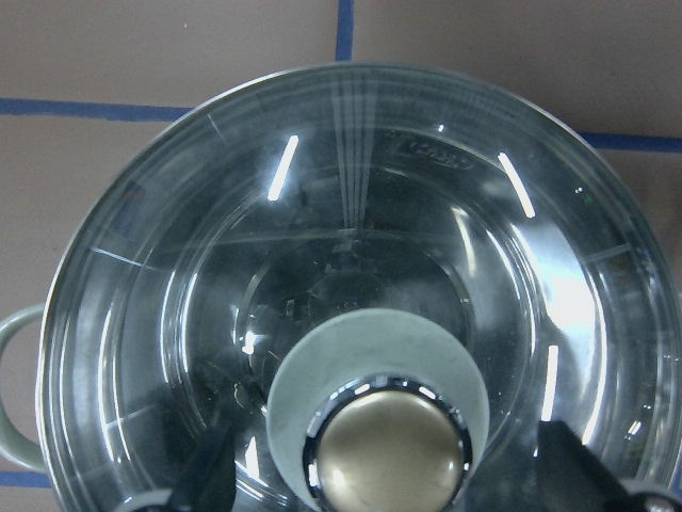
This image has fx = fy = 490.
The range from the camera to the spot at x=472, y=433 is 0.135 metres.
The estimated depth of the spot at x=15, y=450 from the camera is 0.191 metres.
The spot at x=561, y=25 sits 0.306 metres from the camera.
